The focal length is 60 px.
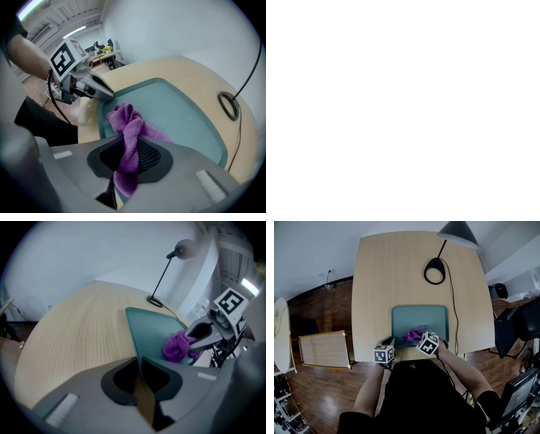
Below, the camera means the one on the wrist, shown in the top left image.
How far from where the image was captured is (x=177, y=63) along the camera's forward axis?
315 millimetres

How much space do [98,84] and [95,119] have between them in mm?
99

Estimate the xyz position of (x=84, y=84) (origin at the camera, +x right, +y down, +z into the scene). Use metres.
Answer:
(-0.115, -0.049, 0.124)

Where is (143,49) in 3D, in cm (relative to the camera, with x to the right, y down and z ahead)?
(19.9, -102.9, 92.3)

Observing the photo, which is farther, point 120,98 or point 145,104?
point 120,98

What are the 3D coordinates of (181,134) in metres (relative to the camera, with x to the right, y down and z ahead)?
(0.105, 0.063, 0.105)

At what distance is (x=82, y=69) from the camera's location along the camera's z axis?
0.376 ft

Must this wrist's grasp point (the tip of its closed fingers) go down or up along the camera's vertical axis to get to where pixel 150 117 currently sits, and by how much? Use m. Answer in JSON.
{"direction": "up", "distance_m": 0.024}

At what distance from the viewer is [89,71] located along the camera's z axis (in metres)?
0.139

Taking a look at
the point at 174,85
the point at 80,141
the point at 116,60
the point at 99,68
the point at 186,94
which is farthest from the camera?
the point at 116,60

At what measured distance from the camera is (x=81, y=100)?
234mm

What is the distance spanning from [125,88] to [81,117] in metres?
0.180

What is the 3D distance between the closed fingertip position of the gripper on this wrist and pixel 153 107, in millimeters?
90

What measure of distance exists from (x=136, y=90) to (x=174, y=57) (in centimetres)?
51.6

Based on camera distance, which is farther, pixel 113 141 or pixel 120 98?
pixel 120 98

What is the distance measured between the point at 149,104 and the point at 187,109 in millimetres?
105

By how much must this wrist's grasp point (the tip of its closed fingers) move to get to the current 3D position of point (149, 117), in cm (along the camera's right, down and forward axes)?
(4.6, -2.4, 3.5)

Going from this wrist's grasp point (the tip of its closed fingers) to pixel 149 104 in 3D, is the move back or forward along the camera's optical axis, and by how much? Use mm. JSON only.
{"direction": "forward", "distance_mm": 57}

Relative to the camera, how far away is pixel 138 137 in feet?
0.321

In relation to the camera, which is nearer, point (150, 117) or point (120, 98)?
point (150, 117)

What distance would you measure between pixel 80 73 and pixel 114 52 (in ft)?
5.156

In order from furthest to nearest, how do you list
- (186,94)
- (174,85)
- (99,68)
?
(99,68), (174,85), (186,94)

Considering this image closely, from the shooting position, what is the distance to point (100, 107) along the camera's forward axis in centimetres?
17.8

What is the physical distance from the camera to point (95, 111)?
18.1 cm

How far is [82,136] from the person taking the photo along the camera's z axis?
136 mm

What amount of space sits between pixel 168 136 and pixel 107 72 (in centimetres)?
43.3

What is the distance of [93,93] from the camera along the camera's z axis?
0.478ft
